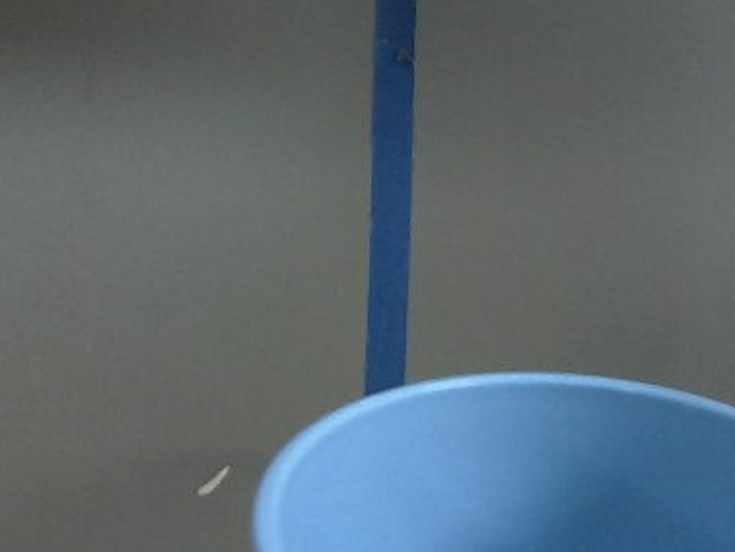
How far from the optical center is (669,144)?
0.218 m

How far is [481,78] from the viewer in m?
0.220

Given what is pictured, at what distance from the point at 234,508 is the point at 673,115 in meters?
0.146

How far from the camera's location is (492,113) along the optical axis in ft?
0.723

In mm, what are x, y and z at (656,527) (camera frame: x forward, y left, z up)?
(100, -33, -29)

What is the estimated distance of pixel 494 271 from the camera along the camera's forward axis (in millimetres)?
221

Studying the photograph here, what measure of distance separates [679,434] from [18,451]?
7.01 inches

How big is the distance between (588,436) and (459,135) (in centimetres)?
13.1

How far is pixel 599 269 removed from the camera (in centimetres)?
21.9

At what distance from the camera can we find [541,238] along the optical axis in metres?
0.220

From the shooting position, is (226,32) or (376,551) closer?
(376,551)

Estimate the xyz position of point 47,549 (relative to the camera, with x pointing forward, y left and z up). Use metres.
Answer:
(0.230, 0.077, -0.067)

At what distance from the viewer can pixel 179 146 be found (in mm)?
226

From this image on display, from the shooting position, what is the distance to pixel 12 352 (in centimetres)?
22.9

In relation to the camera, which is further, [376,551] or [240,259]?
[240,259]

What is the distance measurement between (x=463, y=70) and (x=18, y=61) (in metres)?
0.107

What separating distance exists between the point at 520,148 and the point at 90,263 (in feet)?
0.354

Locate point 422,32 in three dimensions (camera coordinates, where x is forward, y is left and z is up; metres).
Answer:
(0.221, -0.014, 0.060)

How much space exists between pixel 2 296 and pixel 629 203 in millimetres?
154

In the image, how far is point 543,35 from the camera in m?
0.219

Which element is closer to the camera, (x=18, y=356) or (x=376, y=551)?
(x=376, y=551)
